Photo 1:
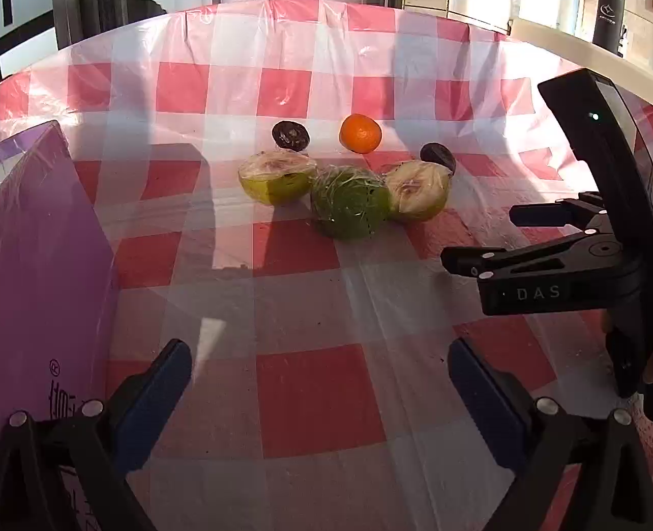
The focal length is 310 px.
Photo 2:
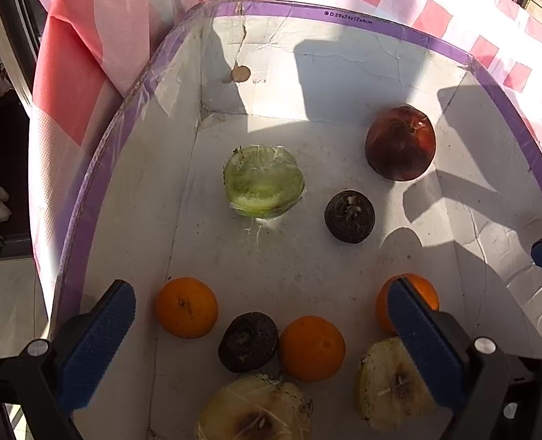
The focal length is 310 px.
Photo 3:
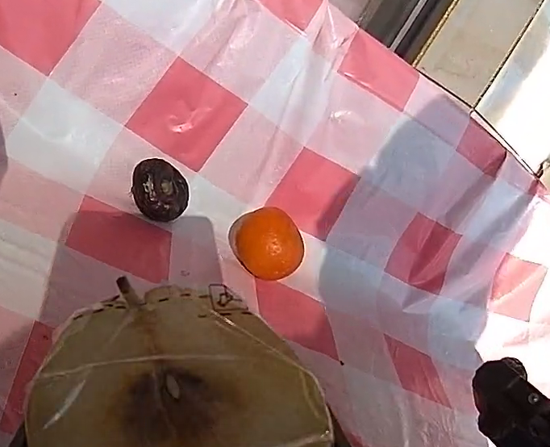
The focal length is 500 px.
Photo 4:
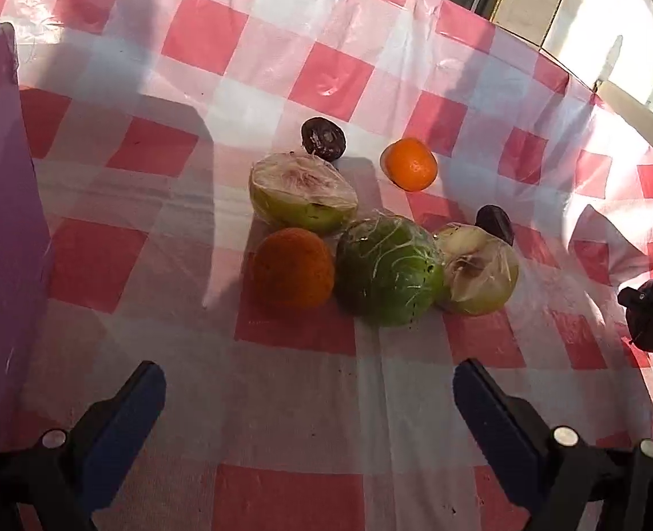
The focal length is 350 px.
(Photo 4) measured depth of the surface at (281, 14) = 8 inches
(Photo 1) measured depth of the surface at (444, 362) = 6 inches
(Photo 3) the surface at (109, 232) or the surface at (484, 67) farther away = The surface at (484, 67)
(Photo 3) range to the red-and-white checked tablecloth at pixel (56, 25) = 10 inches
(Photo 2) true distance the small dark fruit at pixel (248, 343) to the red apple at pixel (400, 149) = 7 inches
